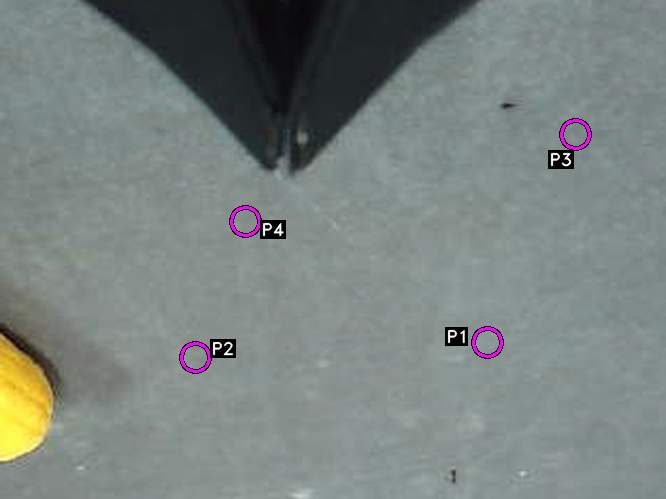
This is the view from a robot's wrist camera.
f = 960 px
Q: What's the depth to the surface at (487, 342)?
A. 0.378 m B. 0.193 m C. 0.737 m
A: A
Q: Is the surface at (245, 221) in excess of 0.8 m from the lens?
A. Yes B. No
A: B
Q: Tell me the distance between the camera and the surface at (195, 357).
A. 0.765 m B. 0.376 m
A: B
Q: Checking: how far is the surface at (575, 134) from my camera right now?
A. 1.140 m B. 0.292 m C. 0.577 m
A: B
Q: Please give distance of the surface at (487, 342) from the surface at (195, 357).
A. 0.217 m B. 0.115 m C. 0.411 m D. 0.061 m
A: B
